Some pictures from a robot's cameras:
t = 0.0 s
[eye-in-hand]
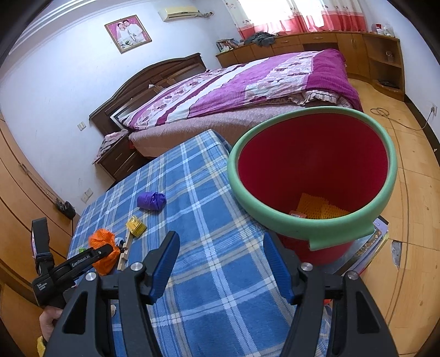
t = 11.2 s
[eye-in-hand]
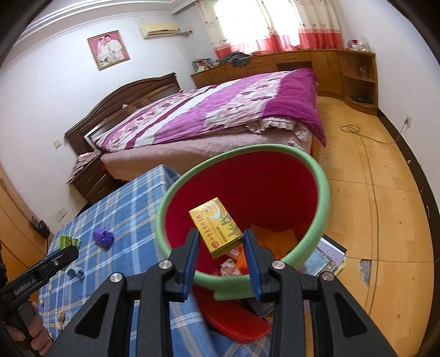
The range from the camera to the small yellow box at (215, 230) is 0.120 m.
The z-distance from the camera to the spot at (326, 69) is 1.589 m.
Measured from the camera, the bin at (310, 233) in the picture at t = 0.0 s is 0.143 m away.
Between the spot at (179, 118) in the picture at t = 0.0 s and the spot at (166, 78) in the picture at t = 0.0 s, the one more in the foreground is the spot at (179, 118) in the picture at t = 0.0 s.
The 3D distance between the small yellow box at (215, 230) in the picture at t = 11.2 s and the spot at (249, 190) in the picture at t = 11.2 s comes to 0.243 m.
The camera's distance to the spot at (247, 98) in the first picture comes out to 0.667 m.
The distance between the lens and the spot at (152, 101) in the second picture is 2.165 m.
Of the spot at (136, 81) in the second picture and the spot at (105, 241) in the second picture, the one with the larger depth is the spot at (136, 81) in the second picture.
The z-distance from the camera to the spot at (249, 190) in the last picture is 0.352 m.
